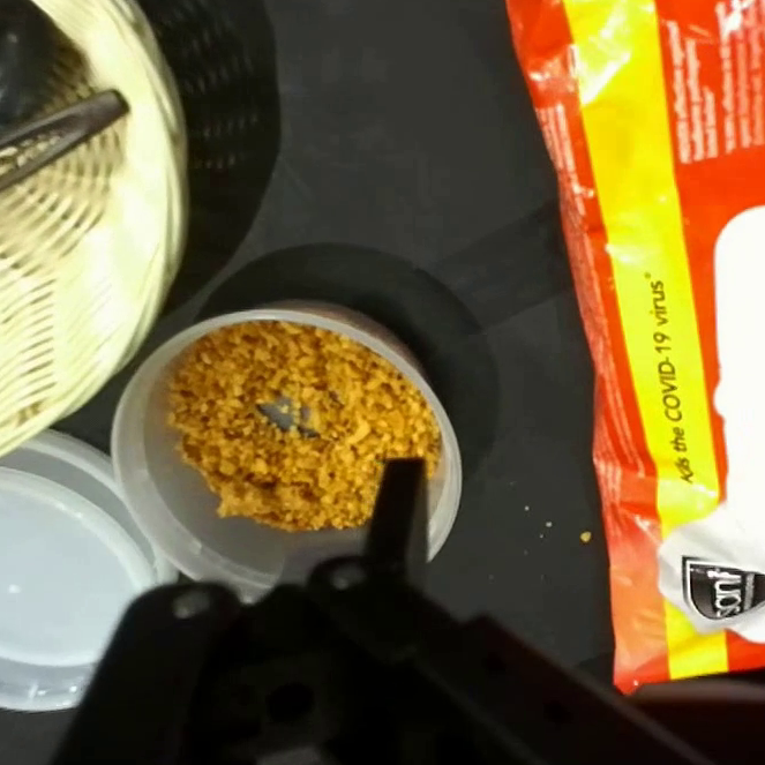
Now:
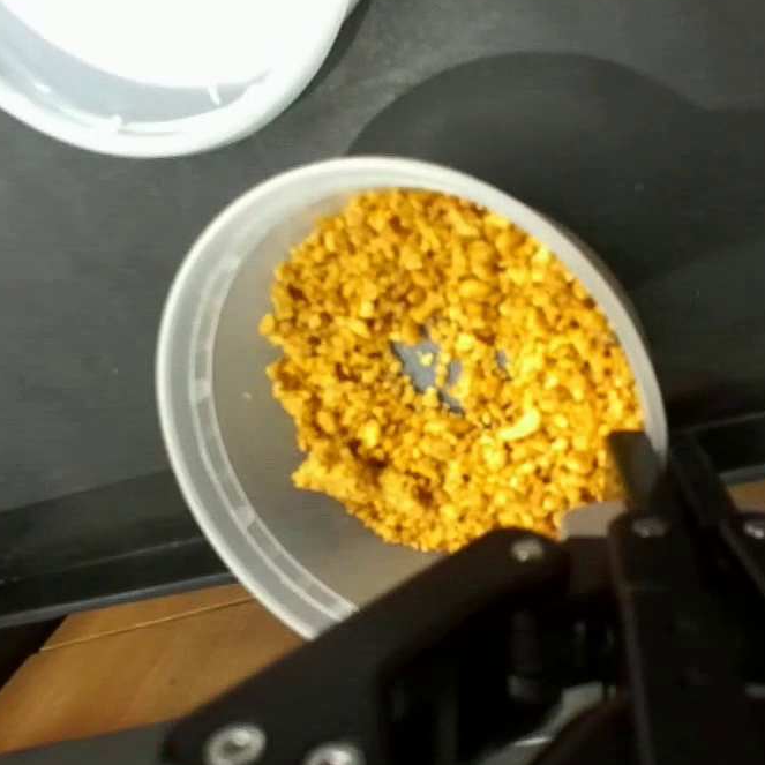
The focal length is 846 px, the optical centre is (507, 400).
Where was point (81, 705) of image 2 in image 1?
out of view
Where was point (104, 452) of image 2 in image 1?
out of view
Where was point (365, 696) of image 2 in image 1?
on the gripper
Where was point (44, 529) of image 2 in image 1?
out of view
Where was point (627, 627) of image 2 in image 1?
on the gripper
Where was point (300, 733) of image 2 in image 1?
on the gripper
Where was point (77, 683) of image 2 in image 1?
out of view
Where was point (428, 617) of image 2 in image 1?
on the gripper
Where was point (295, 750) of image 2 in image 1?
on the gripper
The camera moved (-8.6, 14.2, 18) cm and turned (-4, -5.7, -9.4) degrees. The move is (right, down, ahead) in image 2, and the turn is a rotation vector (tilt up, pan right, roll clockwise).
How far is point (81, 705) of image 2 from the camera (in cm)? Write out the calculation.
Same point in image 1: out of view, so can't triangulate
Estimated depth ≈ 46.4 cm
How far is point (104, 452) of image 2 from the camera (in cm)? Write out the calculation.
Same point in image 1: out of view, so can't triangulate
Estimated depth ≈ 29.9 cm
